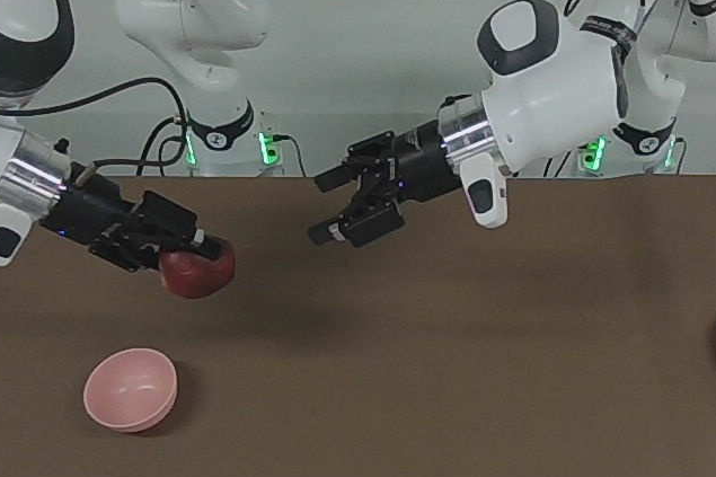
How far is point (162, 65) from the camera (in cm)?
118.1
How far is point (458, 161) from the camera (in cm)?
67.1
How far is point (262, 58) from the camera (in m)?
1.77
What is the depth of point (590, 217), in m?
1.20
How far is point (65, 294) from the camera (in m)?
1.08
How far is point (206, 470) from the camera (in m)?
0.92
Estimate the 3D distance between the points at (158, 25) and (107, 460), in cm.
68.1
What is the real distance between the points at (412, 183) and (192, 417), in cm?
49.6
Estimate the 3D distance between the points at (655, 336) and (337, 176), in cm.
56.2
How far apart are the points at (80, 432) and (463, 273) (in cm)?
60.7
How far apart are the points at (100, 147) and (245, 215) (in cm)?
103.9
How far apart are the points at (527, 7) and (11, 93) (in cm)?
49.1
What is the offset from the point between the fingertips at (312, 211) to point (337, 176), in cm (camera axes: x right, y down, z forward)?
2.5, -4.2, 1.9
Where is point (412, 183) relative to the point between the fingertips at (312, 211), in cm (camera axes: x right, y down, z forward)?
10.9, -2.0, -6.5
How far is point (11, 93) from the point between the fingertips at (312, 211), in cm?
29.8
